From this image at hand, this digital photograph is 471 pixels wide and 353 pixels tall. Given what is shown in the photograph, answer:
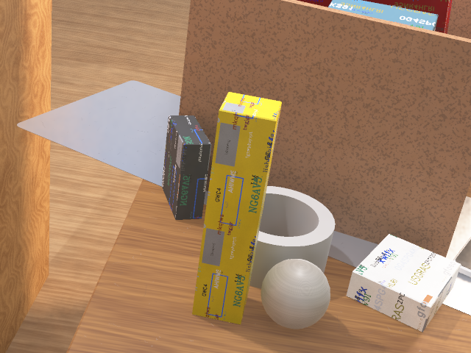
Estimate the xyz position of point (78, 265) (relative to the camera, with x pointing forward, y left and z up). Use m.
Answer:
(1.702, 0.386, -0.218)

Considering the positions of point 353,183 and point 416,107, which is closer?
point 416,107

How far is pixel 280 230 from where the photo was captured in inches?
27.15

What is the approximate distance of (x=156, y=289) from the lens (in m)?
0.59

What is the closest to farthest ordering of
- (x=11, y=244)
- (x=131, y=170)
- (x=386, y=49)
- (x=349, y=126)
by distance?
(x=386, y=49) → (x=349, y=126) → (x=131, y=170) → (x=11, y=244)

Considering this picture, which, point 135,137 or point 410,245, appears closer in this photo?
point 410,245

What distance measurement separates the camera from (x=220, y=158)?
0.50 m

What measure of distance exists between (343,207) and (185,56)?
8.69 inches

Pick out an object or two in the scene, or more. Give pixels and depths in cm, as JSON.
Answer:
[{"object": "box", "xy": [235, 204], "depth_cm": 51.8}]

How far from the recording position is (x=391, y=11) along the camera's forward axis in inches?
30.08

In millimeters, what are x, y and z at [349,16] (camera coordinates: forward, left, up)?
(626, -103, 145)

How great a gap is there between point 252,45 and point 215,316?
26.5 centimetres

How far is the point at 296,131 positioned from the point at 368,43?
0.374 ft

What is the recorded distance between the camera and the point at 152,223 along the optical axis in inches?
26.99

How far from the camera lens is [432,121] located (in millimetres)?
637

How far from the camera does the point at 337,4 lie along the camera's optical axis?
77.5 cm

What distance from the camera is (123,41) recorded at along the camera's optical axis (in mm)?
3292

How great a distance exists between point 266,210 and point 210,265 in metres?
0.15
